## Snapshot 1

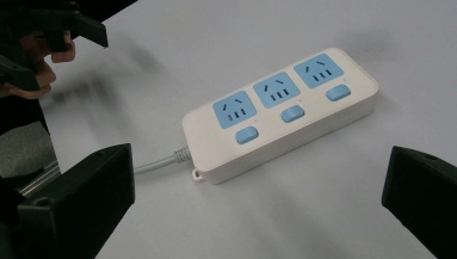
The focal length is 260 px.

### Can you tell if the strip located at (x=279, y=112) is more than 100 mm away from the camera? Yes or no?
Yes.

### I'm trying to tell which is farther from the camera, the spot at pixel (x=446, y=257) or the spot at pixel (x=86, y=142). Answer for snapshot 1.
The spot at pixel (x=86, y=142).

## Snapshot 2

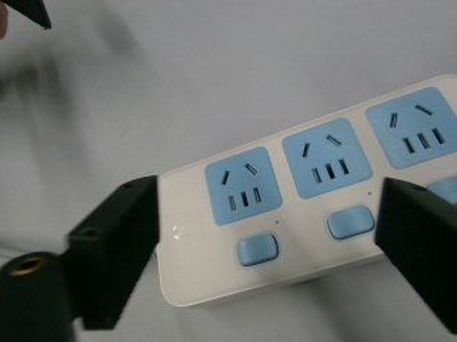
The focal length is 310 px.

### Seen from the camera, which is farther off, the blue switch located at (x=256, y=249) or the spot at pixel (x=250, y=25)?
The spot at pixel (x=250, y=25).

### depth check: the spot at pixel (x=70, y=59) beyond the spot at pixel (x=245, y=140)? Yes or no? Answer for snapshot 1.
Yes.

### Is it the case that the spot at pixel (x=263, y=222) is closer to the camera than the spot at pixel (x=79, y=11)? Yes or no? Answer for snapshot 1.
Yes.

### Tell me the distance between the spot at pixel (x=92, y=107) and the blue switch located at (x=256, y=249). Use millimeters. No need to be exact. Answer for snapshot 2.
About 194 mm.

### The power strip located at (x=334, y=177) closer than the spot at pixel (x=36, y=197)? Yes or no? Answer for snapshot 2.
Yes.

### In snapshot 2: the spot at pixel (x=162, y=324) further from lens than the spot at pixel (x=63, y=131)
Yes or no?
No.

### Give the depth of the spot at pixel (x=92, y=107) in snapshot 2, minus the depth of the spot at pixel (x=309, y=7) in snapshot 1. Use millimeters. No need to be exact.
-83 mm.

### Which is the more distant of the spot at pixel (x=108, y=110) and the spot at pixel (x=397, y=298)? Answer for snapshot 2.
The spot at pixel (x=108, y=110).

